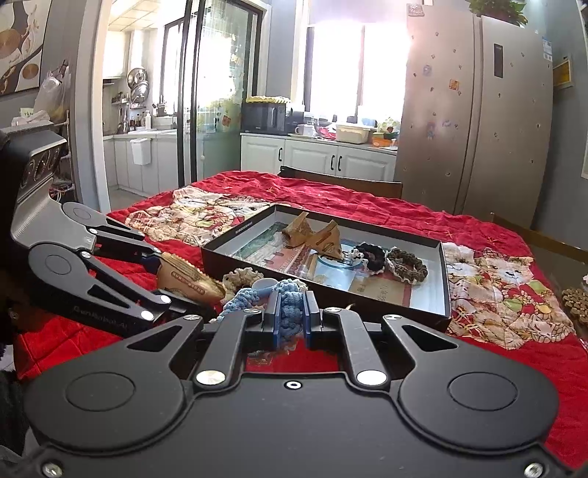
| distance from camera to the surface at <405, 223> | 58.6 cm |
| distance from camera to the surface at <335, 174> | 200.1 cm |
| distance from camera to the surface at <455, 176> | 129.0 cm |
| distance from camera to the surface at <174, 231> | 48.4 cm |
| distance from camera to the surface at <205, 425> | 4.0 cm |
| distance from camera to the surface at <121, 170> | 313.6 cm |
